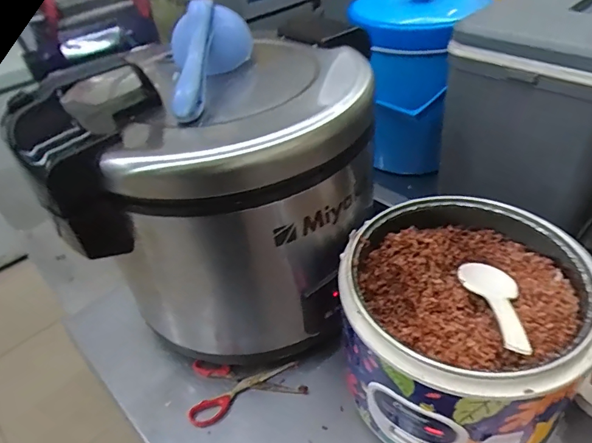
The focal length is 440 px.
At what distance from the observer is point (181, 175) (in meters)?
0.418

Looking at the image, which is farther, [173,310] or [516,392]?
[173,310]

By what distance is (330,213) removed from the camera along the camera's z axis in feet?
1.547

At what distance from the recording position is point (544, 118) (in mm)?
564

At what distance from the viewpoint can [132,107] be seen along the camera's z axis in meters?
0.457

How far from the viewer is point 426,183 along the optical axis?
870 millimetres

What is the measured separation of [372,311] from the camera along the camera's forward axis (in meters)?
0.499

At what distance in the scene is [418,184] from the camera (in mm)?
869

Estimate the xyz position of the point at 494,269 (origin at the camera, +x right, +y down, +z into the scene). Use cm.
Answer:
(23.9, 5.8, 52.6)

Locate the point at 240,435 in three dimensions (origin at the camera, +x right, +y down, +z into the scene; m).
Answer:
(-0.070, 0.267, 0.552)

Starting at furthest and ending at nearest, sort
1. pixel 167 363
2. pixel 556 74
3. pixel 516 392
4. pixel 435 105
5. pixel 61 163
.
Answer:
1. pixel 435 105
2. pixel 167 363
3. pixel 556 74
4. pixel 61 163
5. pixel 516 392

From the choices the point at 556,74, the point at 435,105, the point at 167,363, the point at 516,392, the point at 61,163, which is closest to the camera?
the point at 516,392

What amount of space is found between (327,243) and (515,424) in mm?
251

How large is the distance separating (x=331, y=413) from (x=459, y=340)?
212 millimetres

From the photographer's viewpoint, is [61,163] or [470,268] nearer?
[61,163]

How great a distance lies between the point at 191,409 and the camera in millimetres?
569

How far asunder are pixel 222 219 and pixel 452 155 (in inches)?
16.56

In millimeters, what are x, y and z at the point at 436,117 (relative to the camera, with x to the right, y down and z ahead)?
(248, -183, 769)

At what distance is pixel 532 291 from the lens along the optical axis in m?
0.477

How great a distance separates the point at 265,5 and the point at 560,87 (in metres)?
0.560

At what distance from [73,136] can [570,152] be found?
1.896 ft

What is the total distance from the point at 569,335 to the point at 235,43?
1.482ft

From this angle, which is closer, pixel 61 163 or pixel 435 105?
pixel 61 163
